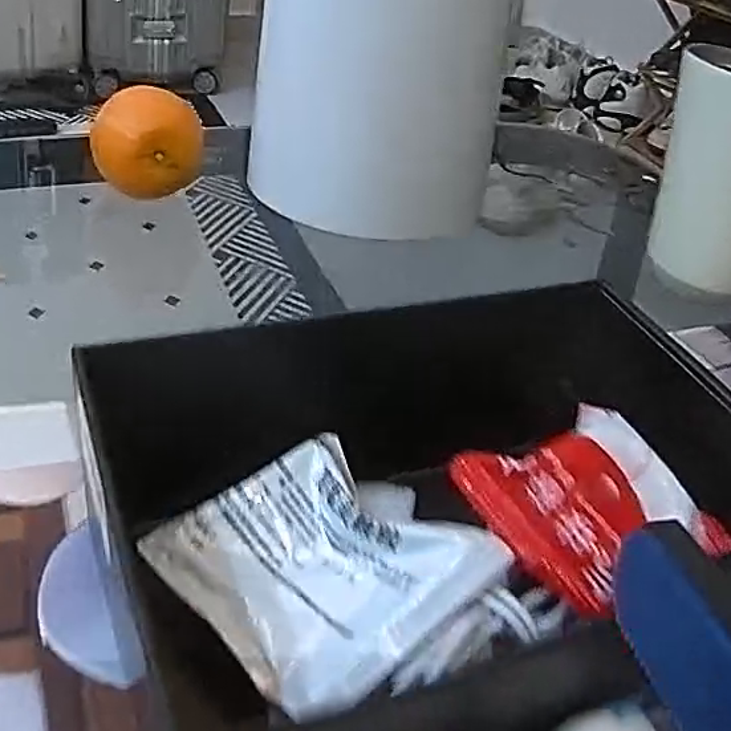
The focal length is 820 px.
The photo places the red-and-white packet at a depth of 20 centimetres.
The camera's distance to the orange @ 145,135 comes out to 42 centimetres.
From the image, the width of the orange @ 145,135 is estimated at 6 centimetres.
Looking at the white medicine sachet @ 321,591 and the black box @ 182,417, the camera sits closer to the white medicine sachet.
